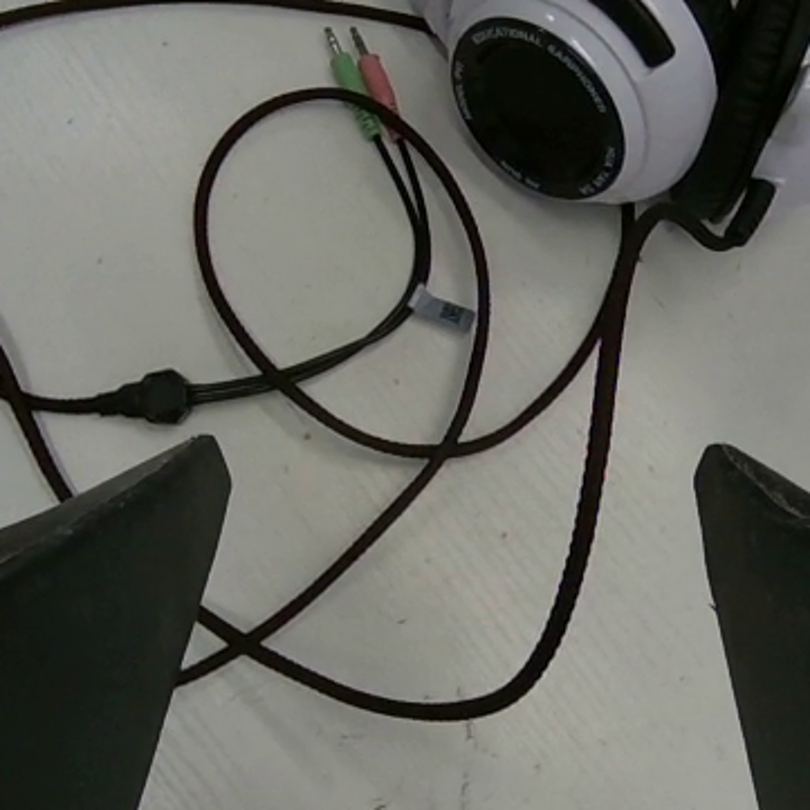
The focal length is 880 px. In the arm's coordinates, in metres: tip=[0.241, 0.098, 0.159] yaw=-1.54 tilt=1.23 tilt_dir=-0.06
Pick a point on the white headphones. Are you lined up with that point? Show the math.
White headphones: at (629, 30)
Going straight down, the gripper lands at: (373, 559)
Gap right in the picture: about 0.056 m
Gap up in the picture: about 0.140 m
Picture right, in the arm's axes = (cos(yaw), sin(yaw)) = (cos(-1.54), sin(-1.54)) = (0.031, -1.000)
Picture up, in the arm's axes = (-sin(yaw), cos(yaw)) = (1.000, 0.031)
Move = gap right * picture right + gap up * picture up = 0.056 * (0.031, -1.000) + 0.140 * (1.000, 0.031) = (0.142, -0.052) m
New position = tip + move = (0.241, 0.098) + (0.142, -0.052) = (0.383, 0.046) m
Length of the move = sqrt(0.142^2 + (-0.052)^2) = 0.151 m
Lined up (within 0.02 m)? 0.151 >= 0.02, so no
